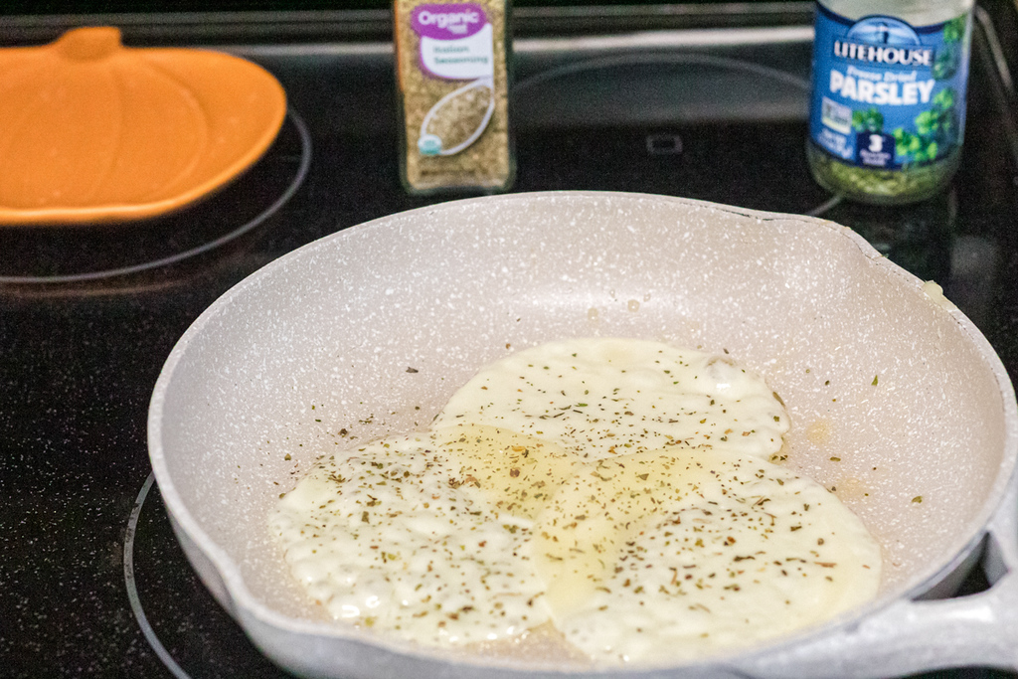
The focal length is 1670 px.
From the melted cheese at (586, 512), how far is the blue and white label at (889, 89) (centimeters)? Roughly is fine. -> 20 centimeters
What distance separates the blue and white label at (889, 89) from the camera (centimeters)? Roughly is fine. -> 60 centimeters
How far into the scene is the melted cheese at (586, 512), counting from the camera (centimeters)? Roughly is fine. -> 51 centimeters
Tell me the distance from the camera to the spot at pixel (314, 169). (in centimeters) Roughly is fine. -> 68 centimeters
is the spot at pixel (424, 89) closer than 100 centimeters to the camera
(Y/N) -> Y
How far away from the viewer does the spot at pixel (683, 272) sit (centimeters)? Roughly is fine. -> 60 centimeters
